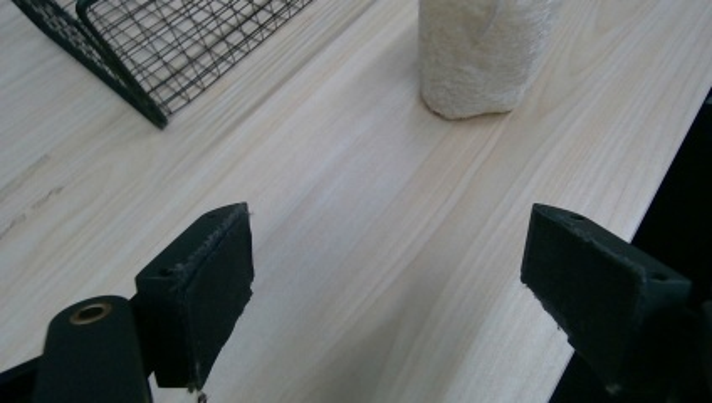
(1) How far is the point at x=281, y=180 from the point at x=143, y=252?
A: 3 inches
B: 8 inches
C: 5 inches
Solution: A: 3 inches
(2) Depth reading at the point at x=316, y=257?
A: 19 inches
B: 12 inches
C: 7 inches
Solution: C: 7 inches
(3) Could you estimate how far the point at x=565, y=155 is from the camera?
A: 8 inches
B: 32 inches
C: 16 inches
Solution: A: 8 inches
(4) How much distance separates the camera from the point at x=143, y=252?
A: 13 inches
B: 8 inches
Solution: B: 8 inches
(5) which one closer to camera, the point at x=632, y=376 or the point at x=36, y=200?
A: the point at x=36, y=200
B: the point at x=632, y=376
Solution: B: the point at x=632, y=376
